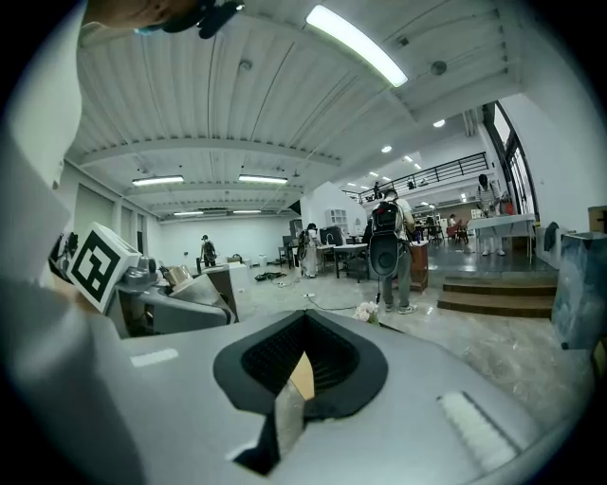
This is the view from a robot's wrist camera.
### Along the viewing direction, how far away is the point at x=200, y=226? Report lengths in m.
about 4.42m

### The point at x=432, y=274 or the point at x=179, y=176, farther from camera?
the point at x=179, y=176

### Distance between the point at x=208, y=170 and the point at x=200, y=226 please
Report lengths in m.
about 2.51m

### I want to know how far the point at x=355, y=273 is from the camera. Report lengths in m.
about 3.13m

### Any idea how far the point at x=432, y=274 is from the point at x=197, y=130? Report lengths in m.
about 4.23m

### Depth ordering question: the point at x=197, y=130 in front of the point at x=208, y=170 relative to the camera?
yes

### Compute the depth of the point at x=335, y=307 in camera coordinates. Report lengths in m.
about 1.89m

